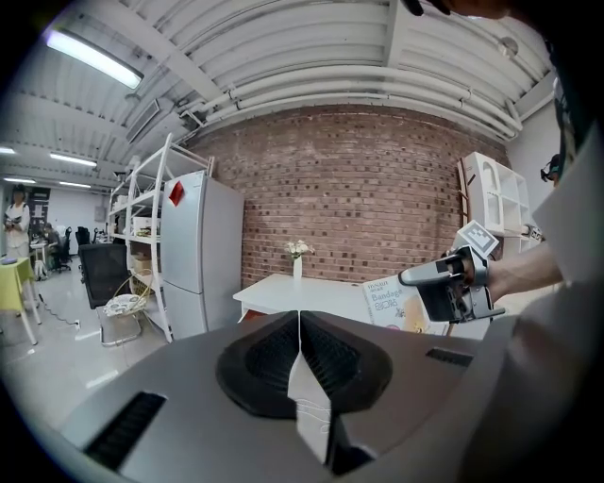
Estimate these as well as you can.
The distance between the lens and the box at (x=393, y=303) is 178 millimetres.
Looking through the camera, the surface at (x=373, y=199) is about 1157 millimetres away.
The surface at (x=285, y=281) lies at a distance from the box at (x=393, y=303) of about 1059 millimetres.
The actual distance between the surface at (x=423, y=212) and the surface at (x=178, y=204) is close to 2037 millimetres.
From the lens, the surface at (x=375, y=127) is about 1116 millimetres away.
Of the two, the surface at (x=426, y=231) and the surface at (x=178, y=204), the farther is the surface at (x=426, y=231).
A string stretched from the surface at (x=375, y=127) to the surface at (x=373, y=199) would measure 791 millimetres.
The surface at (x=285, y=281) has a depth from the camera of 1175 millimetres.
